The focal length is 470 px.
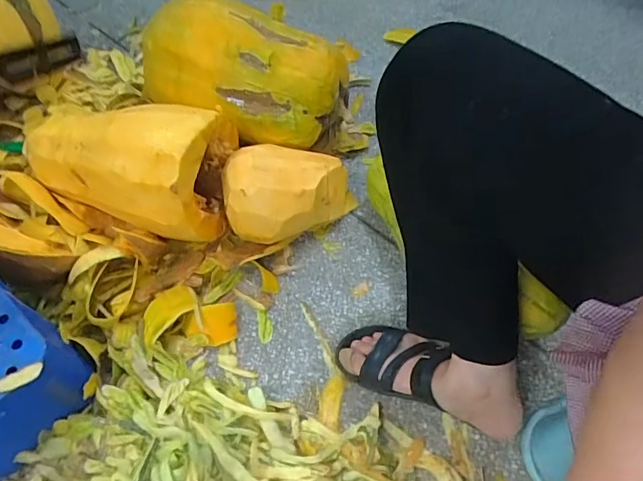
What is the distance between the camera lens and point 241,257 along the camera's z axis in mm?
670

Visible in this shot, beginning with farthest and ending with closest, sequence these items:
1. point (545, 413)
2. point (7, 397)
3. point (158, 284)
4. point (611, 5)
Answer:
point (611, 5), point (158, 284), point (545, 413), point (7, 397)

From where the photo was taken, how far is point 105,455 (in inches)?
21.65

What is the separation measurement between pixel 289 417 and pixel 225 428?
0.268 ft

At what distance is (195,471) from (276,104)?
464mm

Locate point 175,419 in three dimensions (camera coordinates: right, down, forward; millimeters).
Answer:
(-176, 217, 566)

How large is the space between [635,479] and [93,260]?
0.620 meters

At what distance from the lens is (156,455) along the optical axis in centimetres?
52.8

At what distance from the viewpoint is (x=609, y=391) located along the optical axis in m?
0.302

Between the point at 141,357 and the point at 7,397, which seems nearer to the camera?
the point at 7,397

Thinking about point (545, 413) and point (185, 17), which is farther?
point (185, 17)

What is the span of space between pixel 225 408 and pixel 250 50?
0.473 metres

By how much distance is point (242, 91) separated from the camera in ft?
2.150

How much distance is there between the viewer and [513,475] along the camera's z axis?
1.835 ft

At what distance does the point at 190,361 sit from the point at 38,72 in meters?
0.538

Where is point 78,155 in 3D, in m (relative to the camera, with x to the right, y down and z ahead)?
(-0.316, -0.111, 0.607)

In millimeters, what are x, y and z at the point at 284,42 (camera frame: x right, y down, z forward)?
(-51, -271, 641)

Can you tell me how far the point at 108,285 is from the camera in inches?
25.24

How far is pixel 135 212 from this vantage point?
61.6cm

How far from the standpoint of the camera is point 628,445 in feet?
0.951

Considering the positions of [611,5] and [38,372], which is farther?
[611,5]

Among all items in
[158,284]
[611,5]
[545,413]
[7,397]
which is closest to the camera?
[7,397]

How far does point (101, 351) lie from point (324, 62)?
47.7 centimetres
